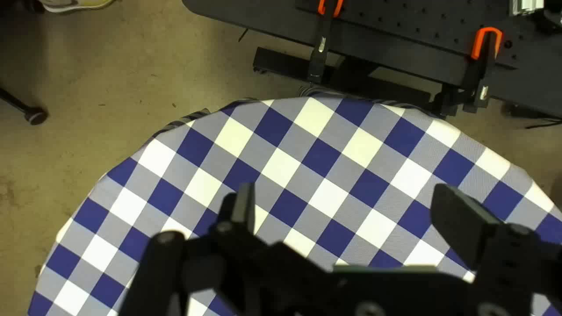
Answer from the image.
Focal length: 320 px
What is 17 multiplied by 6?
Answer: 17 multiplied by 6 is 102.
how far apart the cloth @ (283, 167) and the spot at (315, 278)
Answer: I get 0.383 meters.
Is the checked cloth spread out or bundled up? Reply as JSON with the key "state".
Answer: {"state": "spread out"}
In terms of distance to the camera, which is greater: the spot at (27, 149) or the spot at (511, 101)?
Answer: It's the spot at (27, 149).
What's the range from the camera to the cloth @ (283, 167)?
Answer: I'd say 0.467 meters.
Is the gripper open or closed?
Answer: It is open.
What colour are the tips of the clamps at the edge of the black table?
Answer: The clamp tips are orange.
